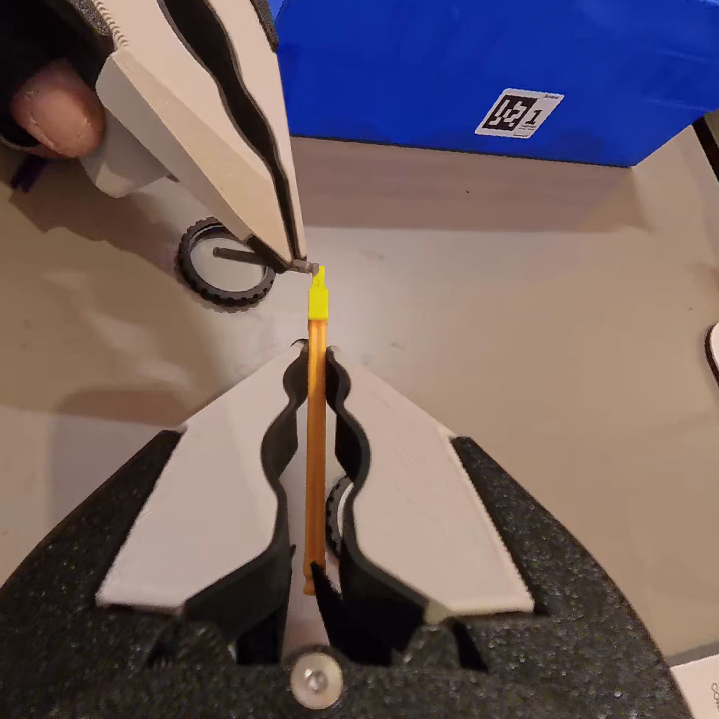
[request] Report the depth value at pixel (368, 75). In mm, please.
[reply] 232
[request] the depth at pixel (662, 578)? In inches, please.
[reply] 8.8
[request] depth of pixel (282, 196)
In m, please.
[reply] 0.139
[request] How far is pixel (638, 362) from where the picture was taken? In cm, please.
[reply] 28.0
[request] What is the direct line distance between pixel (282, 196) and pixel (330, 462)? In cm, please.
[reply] 10.6
